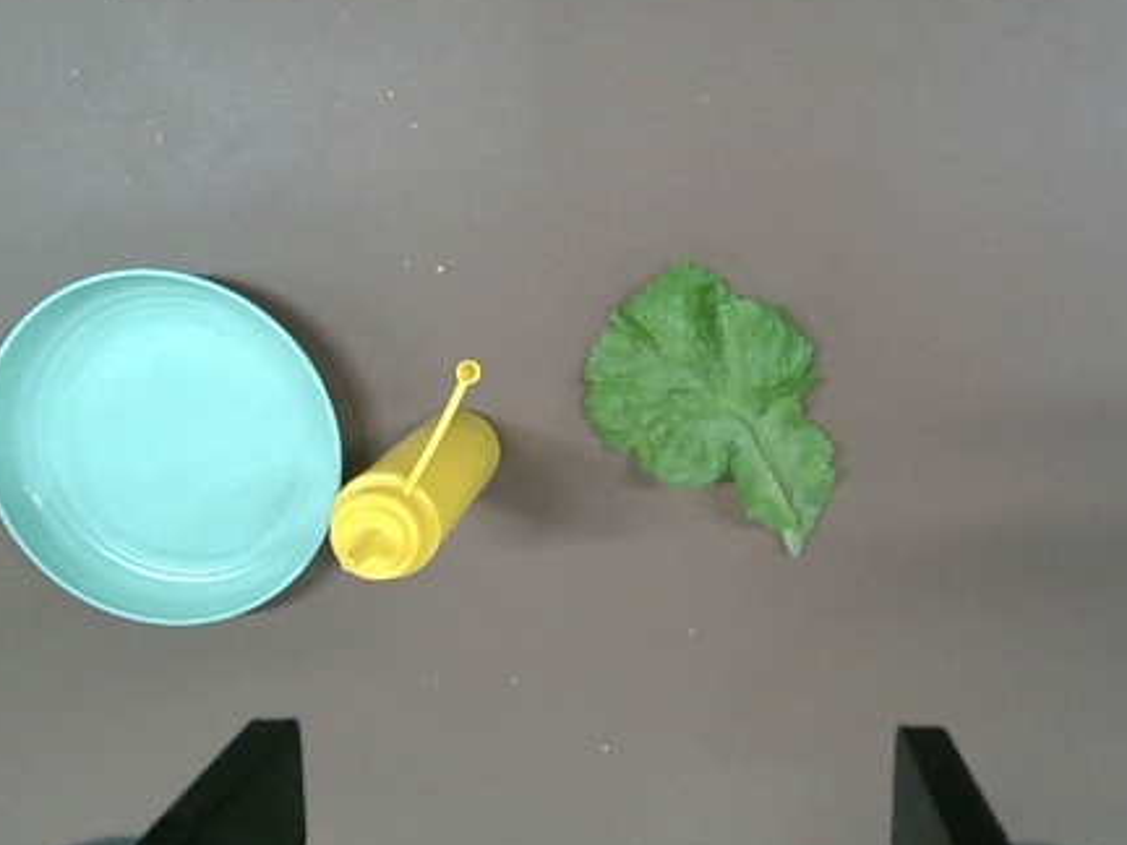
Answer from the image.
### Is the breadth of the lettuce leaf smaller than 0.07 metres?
No

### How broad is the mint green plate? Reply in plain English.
It's about 0.200 metres across.

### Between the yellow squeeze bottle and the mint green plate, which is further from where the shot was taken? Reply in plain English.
The mint green plate is more distant.

